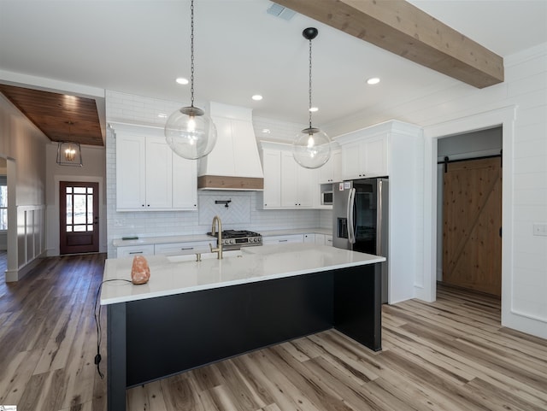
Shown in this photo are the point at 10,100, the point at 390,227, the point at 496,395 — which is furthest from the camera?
the point at 10,100

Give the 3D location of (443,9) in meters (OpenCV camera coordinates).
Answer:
(1.39, -1.61, 2.39)

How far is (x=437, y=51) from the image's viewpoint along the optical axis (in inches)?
99.0

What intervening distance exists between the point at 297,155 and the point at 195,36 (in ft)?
4.89

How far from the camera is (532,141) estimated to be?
304 cm

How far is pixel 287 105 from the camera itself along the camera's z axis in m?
4.71

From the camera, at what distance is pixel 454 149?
488cm

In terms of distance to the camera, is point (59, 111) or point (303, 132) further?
point (59, 111)

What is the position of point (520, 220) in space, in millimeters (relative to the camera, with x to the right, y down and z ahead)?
(2662, 166, 3135)

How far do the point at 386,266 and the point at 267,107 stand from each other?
3060 millimetres

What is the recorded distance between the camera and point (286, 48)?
2.96 metres

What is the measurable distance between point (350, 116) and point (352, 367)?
13.6 feet

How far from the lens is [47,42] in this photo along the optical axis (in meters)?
2.85

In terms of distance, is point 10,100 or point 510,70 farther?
point 10,100

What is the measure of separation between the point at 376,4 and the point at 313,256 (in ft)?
6.67

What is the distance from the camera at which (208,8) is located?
7.75 feet

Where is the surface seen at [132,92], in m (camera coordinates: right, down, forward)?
(-2.04, -1.63, 4.20)

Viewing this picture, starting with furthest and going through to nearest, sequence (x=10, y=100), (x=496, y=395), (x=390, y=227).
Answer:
(x=10, y=100)
(x=390, y=227)
(x=496, y=395)

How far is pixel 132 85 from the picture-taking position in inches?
155

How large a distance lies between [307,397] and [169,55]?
3.43m

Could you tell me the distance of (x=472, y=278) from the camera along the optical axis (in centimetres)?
465

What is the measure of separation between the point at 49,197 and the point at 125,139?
5617mm

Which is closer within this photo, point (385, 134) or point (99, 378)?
point (99, 378)
